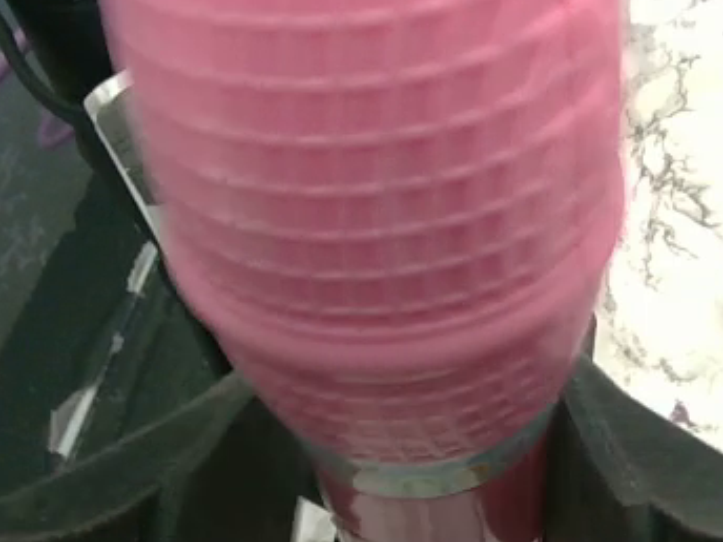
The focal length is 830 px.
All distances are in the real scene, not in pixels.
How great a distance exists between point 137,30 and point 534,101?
33mm

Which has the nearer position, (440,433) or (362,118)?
(362,118)

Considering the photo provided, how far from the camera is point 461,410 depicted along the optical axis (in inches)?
3.60

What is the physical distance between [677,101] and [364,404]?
19.15 inches

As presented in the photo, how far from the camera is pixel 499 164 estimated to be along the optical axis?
68mm

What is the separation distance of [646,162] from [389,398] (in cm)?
44.3

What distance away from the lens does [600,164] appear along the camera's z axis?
75 mm

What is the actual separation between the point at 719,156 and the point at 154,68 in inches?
18.87

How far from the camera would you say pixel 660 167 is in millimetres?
485

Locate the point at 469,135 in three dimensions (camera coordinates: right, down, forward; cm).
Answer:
(0.9, -1.1, 6.6)

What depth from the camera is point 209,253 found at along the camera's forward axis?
0.081 metres

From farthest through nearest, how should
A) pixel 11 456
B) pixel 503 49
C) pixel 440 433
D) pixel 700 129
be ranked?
pixel 700 129 → pixel 11 456 → pixel 440 433 → pixel 503 49

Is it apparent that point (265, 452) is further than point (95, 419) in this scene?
No

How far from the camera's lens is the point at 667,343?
0.418 m

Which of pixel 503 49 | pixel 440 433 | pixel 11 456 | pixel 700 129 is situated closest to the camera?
pixel 503 49

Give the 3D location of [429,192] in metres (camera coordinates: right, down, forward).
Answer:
(0.006, -0.007, 0.069)

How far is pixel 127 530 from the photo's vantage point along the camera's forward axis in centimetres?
7.0

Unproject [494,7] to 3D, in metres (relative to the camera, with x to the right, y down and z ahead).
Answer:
(0.010, -0.020, 0.060)

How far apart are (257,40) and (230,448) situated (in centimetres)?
5.2

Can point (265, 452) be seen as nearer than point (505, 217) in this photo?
No

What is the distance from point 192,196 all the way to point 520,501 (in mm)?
69

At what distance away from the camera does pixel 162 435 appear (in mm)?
99

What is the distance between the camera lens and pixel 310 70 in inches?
2.45
